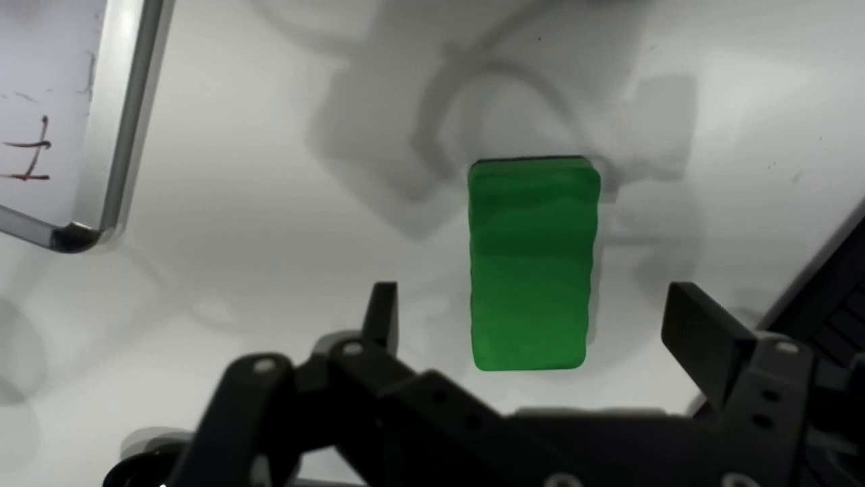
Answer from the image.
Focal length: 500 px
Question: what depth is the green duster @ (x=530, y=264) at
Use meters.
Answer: Looks like 0.221m.

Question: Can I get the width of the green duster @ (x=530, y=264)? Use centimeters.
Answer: It measures about 5.6cm.

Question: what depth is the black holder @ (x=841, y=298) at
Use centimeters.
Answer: Looks like 22.5cm.

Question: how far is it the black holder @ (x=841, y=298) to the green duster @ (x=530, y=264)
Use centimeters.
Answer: Just about 14.3cm.

